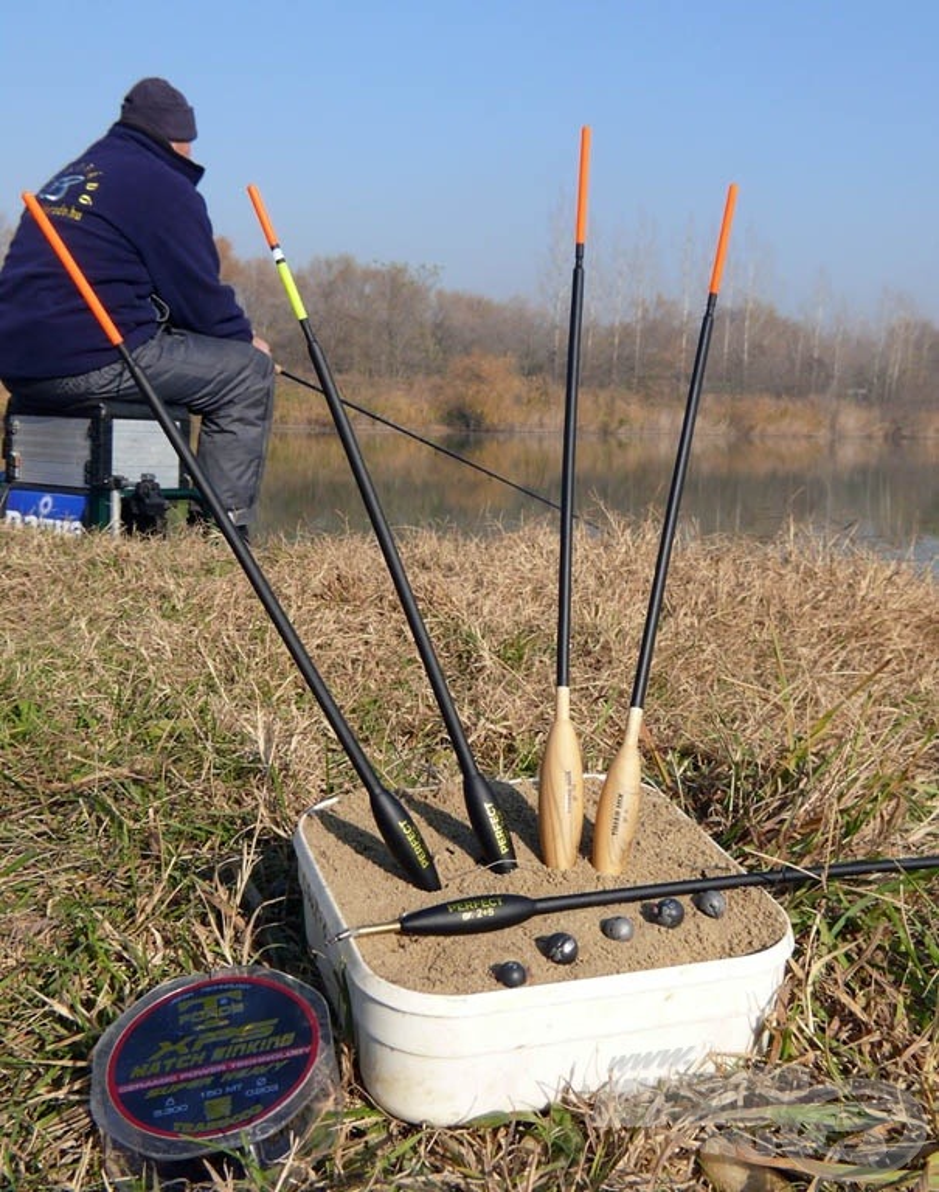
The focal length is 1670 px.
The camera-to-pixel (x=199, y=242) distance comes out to 4.22 m.
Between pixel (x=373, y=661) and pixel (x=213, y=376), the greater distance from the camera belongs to pixel (x=213, y=376).
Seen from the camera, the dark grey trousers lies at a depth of 4.29 m.
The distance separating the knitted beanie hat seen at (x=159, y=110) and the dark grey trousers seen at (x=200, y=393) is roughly 0.70 m.
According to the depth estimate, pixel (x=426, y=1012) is 1.96 m from the camera.
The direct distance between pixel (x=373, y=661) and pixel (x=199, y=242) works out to 1.63 m.
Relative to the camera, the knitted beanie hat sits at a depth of 4.17 m.
